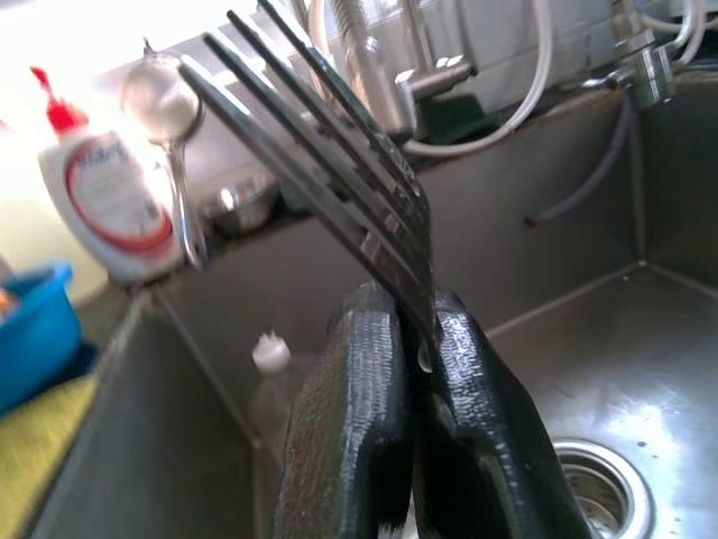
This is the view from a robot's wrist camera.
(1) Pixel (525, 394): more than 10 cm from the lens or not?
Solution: No.
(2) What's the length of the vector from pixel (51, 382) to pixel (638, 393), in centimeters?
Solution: 47.9 cm.
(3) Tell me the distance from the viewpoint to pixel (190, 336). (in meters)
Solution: 0.434 m.
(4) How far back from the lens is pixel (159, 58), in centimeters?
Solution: 40.6 cm.
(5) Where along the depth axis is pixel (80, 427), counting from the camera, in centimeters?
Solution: 24.1 cm.
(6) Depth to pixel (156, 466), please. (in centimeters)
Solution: 29.1 cm.
